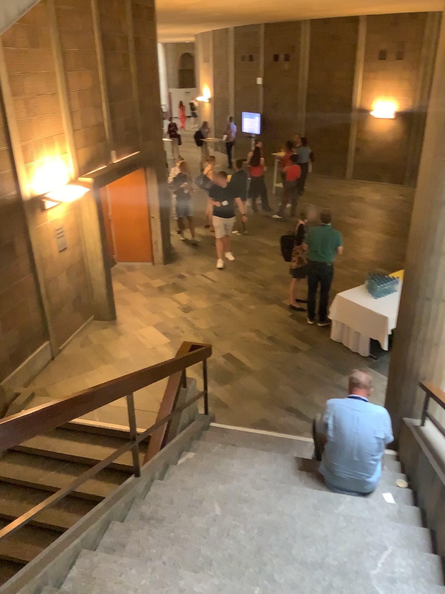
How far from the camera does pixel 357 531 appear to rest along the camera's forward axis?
311 centimetres

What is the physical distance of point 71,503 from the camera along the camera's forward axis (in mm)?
2805

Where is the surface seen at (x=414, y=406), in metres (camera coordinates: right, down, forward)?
(1.75, 1.04, 4.45)

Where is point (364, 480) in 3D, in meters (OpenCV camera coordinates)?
(1.07, 1.43, 3.70)

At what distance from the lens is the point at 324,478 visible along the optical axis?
3.79 metres

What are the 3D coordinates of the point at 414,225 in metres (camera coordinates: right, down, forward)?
(1.69, -0.57, 4.30)

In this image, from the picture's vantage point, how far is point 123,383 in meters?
2.91

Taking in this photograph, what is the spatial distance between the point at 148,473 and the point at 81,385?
135 centimetres

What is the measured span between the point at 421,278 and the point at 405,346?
699mm

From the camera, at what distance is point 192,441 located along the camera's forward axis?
4523 mm

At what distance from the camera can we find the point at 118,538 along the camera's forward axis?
2748 millimetres

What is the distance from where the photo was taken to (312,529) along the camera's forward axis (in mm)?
3098

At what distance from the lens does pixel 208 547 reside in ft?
9.20

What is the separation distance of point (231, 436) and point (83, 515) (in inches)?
86.6

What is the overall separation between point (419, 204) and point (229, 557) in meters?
3.13

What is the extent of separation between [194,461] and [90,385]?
1785mm

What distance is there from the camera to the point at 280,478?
3881 mm
